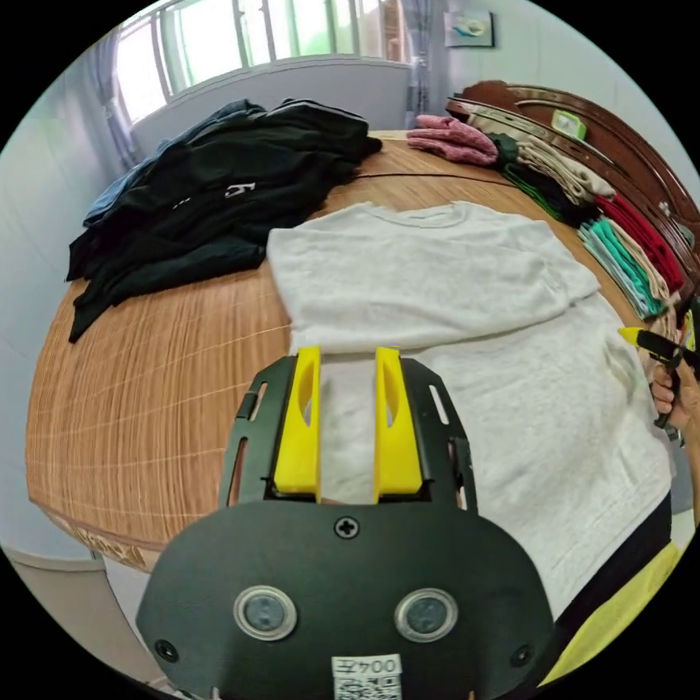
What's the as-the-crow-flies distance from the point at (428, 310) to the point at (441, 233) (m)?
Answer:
About 0.258 m apart.
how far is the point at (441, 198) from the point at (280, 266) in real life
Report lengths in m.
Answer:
approx 0.558 m
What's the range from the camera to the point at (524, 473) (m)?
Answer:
Roughly 0.212 m from the viewpoint.
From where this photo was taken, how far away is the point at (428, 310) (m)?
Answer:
The point at (428, 310) sits about 0.342 m away.
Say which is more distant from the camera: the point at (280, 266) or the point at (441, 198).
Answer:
the point at (441, 198)
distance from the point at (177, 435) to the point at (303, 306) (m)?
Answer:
The distance is about 0.282 m.
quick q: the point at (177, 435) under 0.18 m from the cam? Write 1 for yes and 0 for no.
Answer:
0
